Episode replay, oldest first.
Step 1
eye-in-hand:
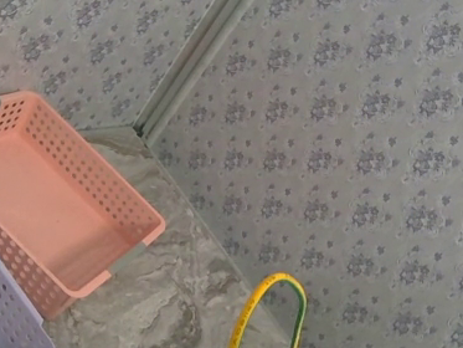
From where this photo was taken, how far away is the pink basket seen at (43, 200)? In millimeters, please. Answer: 710
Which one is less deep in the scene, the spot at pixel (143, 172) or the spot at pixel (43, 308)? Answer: spot at pixel (43, 308)
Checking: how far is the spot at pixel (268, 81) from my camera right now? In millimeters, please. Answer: 854
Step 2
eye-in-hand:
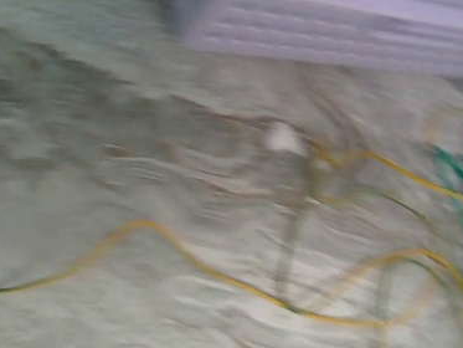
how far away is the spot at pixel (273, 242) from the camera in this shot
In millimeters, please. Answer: 254
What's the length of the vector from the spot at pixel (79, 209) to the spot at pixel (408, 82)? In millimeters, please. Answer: 228
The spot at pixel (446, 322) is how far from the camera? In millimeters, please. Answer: 294
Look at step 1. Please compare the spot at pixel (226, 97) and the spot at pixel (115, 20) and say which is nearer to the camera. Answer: spot at pixel (115, 20)
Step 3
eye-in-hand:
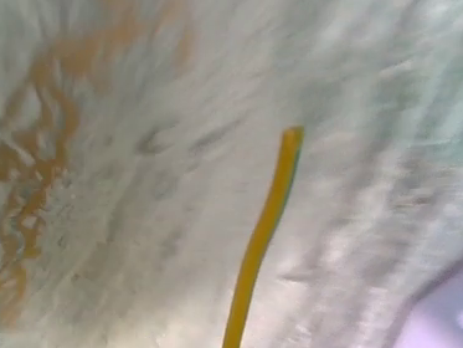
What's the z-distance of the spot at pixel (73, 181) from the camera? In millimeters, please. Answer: 68
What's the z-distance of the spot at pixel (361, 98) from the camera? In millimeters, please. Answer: 99
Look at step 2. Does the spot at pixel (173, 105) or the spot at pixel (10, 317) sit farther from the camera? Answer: spot at pixel (173, 105)
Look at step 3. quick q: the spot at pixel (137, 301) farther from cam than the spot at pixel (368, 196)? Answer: no
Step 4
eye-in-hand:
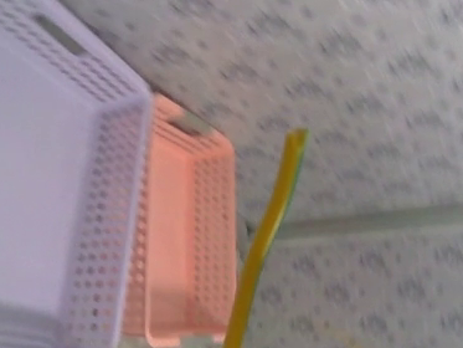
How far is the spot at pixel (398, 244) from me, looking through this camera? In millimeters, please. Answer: 881
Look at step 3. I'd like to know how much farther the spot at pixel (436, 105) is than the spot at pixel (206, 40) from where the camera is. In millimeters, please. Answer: 50
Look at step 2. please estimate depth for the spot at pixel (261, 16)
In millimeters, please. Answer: 217
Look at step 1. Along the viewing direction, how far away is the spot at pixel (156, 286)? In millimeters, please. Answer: 734
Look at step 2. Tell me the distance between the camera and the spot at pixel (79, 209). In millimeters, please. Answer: 215
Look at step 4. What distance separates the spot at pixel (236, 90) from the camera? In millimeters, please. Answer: 650
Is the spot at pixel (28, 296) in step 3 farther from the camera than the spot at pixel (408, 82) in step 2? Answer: no
